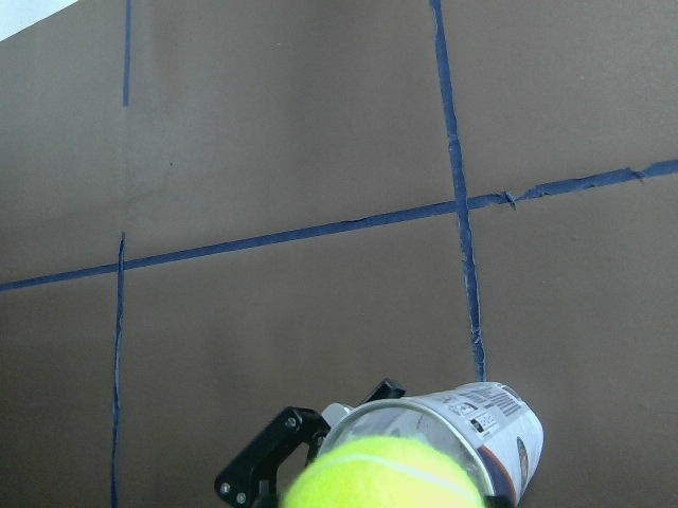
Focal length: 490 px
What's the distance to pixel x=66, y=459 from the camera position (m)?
0.568 m
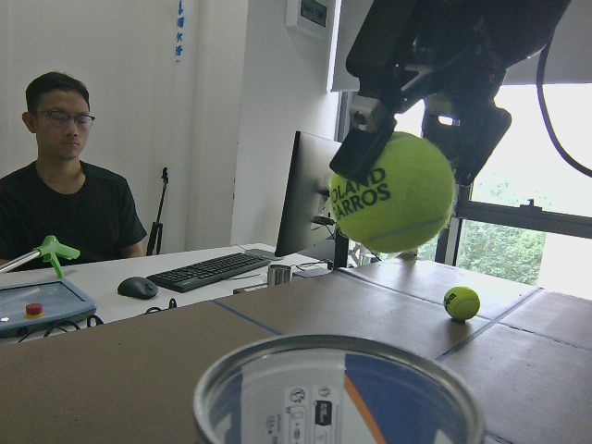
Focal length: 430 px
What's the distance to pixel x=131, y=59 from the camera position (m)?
2.684 m
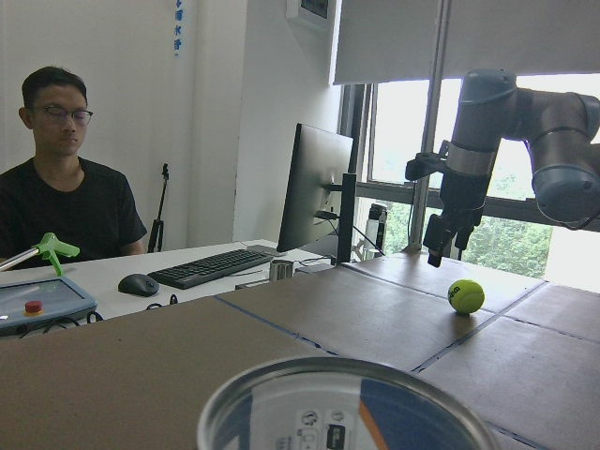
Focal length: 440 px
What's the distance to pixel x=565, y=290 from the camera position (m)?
1.092 m
